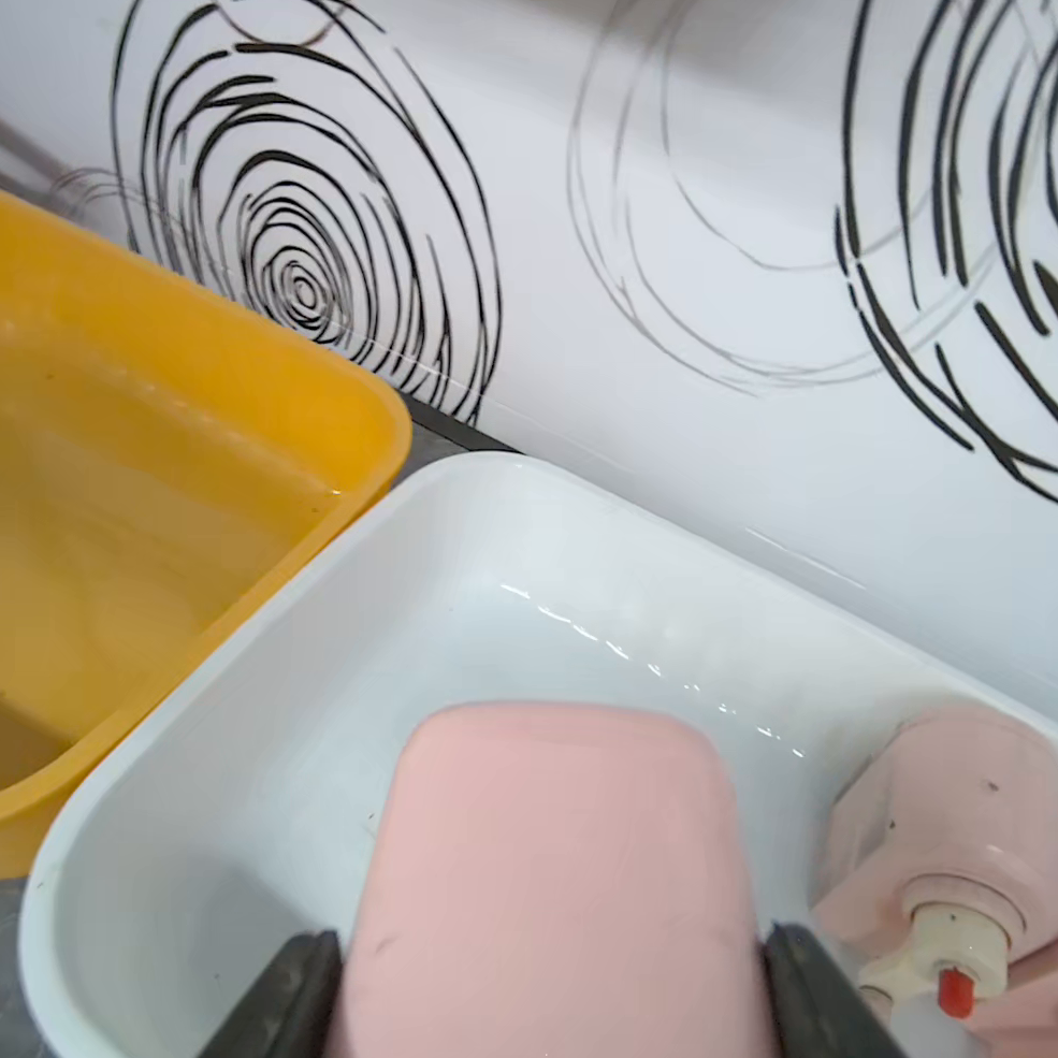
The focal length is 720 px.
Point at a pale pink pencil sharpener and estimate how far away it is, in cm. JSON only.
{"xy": [554, 1045], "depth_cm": 7.7}
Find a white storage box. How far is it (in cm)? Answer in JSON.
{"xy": [504, 583], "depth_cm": 35.5}
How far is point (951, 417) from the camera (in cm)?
34.8
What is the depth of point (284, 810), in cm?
27.5
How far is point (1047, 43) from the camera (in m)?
0.27
